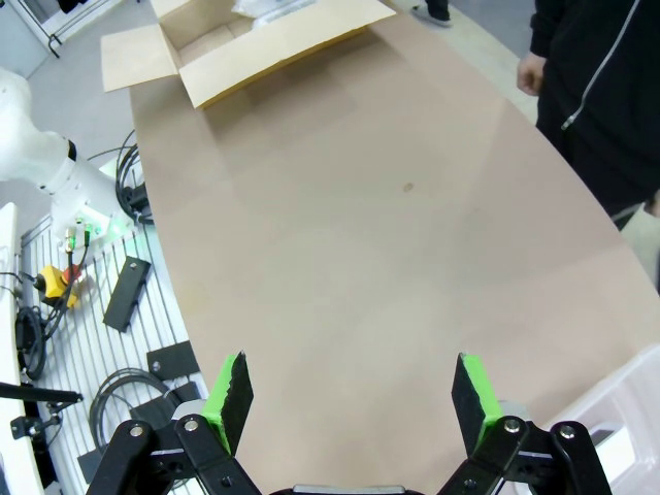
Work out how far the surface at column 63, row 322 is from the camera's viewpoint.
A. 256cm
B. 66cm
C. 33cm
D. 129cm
B. 66cm
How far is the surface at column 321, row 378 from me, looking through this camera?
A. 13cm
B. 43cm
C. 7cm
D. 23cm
B. 43cm
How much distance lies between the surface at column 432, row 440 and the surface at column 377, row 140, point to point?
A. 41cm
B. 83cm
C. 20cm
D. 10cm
A. 41cm
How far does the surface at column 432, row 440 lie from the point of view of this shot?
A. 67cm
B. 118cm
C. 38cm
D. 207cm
C. 38cm
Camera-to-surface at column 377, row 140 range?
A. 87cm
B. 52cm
B. 52cm
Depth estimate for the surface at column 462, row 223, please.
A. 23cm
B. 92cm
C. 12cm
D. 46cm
D. 46cm
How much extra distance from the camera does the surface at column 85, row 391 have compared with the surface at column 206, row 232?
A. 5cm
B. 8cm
B. 8cm
